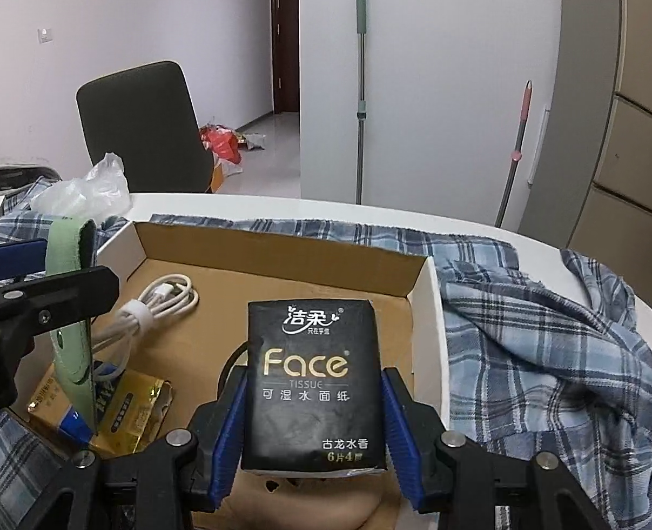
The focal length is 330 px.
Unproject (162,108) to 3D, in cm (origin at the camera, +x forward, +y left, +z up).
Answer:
(82.7, 47.8, 47.5)

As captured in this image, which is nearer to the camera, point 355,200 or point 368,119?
point 368,119

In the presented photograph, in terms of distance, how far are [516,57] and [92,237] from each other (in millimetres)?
1305

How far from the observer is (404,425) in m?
0.083

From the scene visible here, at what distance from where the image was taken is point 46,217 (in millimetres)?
243

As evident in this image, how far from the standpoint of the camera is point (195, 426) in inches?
3.07

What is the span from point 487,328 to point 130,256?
28.6cm

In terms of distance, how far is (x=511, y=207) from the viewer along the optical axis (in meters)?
1.206

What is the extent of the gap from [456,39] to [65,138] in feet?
6.200

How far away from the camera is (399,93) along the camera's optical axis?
3.560 ft

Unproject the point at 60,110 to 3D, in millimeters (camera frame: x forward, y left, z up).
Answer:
(1191, 1381, 861)

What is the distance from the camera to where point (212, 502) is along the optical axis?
0.190ft

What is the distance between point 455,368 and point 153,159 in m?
1.032

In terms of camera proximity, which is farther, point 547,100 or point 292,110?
point 292,110

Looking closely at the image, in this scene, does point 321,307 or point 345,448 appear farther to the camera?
point 321,307

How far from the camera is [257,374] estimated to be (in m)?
0.106

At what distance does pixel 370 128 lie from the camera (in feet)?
3.911
